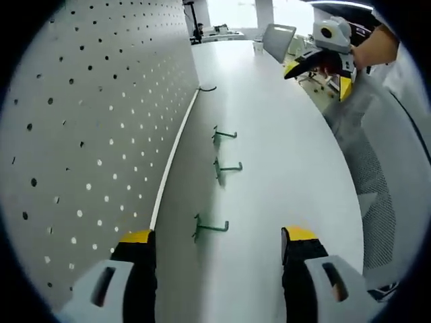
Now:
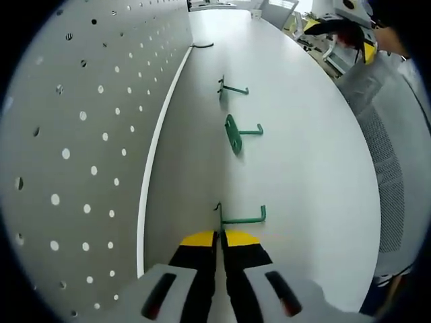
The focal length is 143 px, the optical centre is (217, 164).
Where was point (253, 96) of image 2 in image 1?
[240, 139]
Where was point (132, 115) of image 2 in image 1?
[151, 154]
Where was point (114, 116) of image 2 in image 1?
[140, 155]
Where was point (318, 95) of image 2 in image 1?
[300, 132]
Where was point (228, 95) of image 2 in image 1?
[220, 139]
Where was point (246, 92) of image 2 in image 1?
[235, 136]
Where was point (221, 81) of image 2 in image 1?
[216, 127]
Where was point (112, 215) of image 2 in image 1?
[133, 214]
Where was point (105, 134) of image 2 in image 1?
[135, 166]
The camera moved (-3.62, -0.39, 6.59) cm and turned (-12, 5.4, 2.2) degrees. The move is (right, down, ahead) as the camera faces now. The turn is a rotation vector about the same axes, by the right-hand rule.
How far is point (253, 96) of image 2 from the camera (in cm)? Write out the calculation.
Same point in image 1: (240, 139)
Lens distortion: too large to triangulate
Depth ≈ 18.5 cm
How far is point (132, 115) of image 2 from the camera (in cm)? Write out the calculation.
Same point in image 1: (151, 154)
Lens distortion: too large to triangulate
Depth ≈ 10.9 cm
